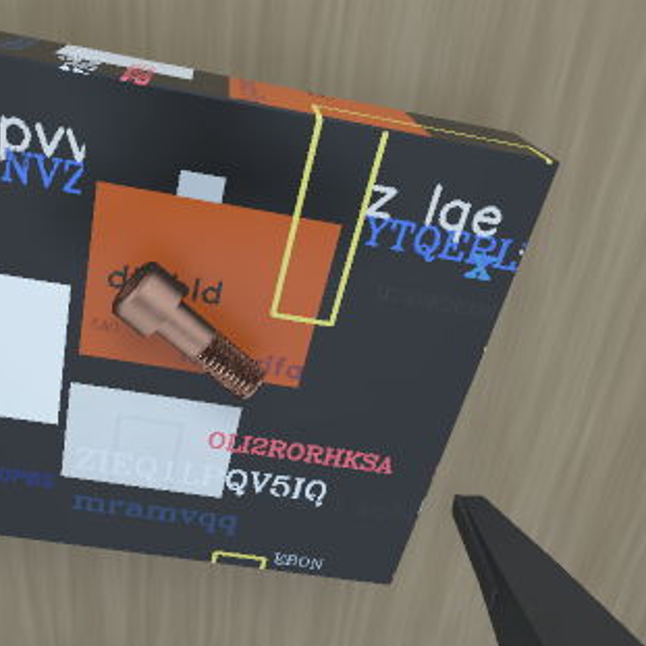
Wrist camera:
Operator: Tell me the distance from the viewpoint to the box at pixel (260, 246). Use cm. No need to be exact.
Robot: 20 centimeters.
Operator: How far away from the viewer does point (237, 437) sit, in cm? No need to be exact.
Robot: 23 centimeters.
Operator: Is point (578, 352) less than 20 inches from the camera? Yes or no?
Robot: Yes.
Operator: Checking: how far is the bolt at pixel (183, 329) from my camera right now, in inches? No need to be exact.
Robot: 8 inches.
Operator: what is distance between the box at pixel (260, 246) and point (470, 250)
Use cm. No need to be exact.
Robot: 6 centimeters.
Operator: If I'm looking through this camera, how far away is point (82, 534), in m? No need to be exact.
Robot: 0.24 meters.
